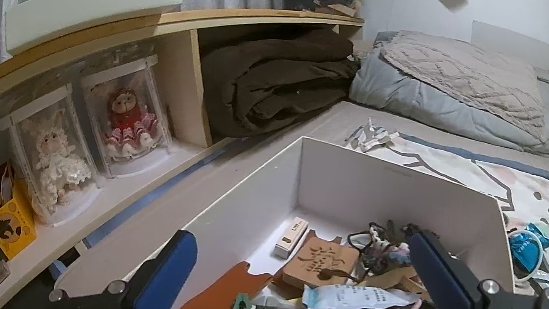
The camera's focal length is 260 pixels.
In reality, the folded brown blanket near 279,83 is 0.203 m wide.
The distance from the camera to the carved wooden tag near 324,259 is 0.264 m.
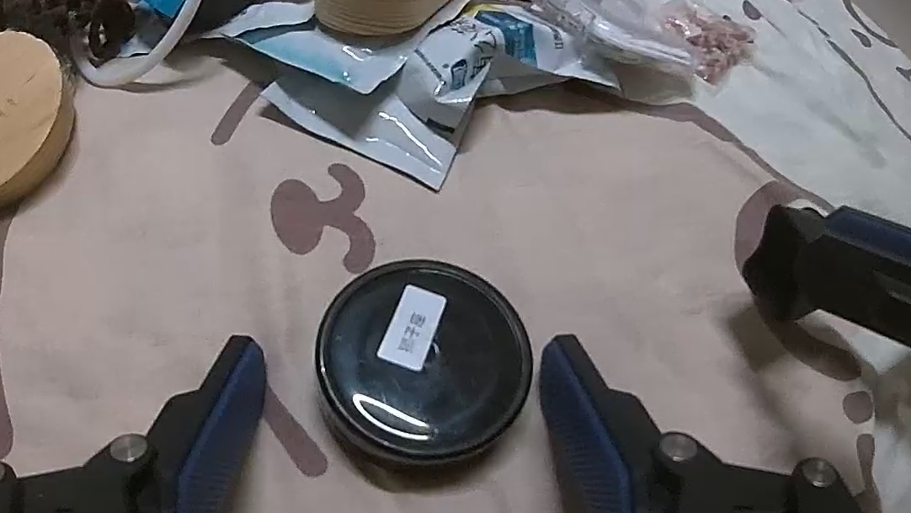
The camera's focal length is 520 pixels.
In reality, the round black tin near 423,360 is 0.048 m wide.
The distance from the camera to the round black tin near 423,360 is 0.108 m.
